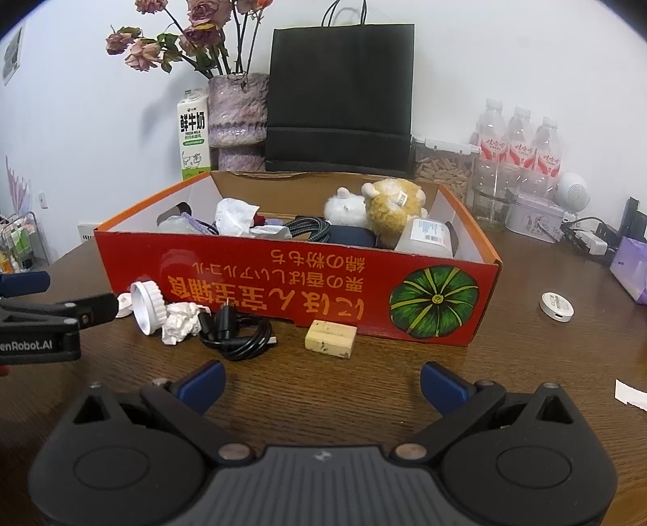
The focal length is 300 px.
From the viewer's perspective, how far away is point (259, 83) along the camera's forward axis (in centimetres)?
46.3

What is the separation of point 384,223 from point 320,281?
110mm

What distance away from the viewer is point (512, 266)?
12.94 inches

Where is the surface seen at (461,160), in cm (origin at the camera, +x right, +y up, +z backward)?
(23.0, 22.0, -43.2)

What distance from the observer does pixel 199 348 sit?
0.203 meters

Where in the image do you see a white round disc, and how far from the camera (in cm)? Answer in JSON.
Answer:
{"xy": [557, 306], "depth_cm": 23.9}

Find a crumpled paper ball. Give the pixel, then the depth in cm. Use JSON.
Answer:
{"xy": [179, 322], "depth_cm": 20.2}

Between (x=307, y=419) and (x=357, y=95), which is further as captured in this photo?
(x=357, y=95)

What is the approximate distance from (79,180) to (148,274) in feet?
3.632

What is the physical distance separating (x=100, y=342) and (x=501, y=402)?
0.271 metres

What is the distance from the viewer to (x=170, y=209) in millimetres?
315

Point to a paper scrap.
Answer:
(631,391)

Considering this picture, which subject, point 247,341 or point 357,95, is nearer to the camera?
point 247,341

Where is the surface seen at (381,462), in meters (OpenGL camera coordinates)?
(0.011, -0.034, -0.052)

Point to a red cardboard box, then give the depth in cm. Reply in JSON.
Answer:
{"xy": [282, 278], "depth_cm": 20.0}

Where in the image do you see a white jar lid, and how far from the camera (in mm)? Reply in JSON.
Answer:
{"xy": [146, 308], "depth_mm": 190}

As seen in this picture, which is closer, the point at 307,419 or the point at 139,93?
the point at 307,419

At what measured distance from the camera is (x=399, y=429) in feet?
0.503

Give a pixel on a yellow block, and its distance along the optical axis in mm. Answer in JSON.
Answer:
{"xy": [331, 338], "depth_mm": 201}

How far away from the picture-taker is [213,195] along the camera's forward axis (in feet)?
1.313

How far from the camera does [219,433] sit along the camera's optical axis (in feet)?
0.202

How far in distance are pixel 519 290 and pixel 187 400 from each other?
12.79 inches

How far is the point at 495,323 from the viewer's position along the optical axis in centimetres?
23.4
